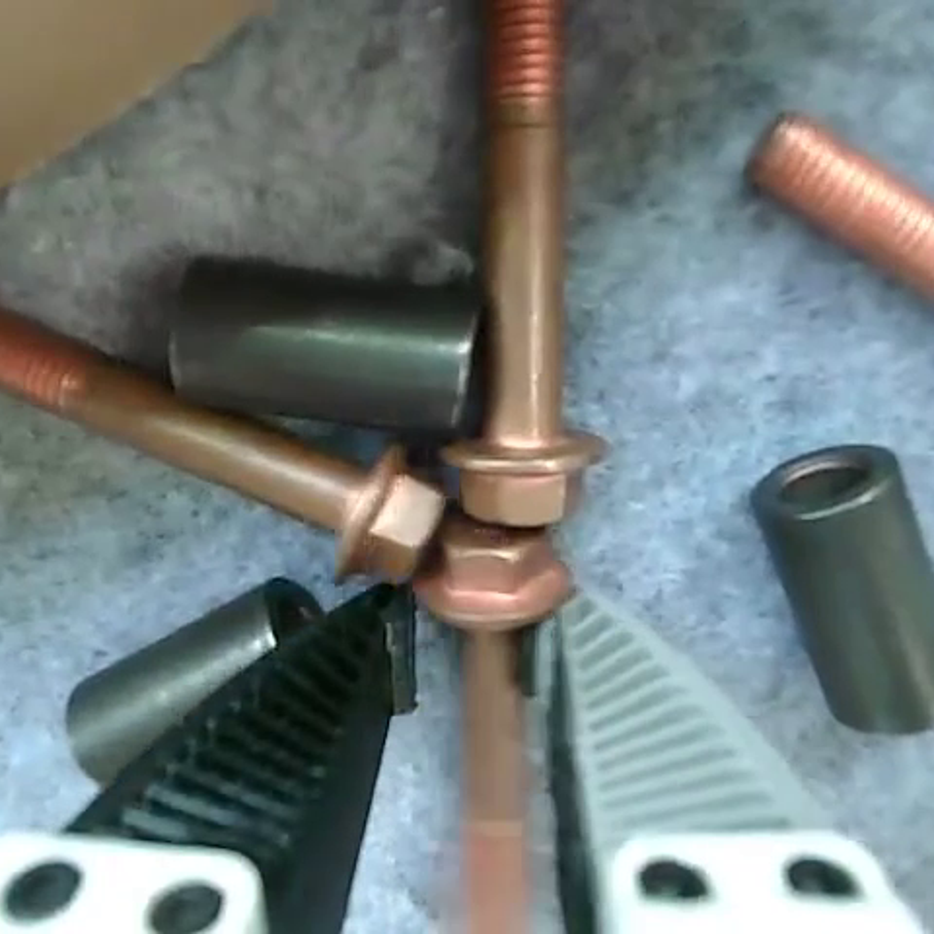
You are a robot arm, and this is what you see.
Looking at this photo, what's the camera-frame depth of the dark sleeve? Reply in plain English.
The depth is 0.090 m.
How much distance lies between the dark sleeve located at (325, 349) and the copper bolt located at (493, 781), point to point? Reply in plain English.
About 0.062 m, straight-line.
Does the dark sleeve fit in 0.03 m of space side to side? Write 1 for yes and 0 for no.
1
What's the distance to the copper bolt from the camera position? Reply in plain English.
The depth is 0.116 m.
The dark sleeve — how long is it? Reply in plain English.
Roughly 0.032 m at its longest.
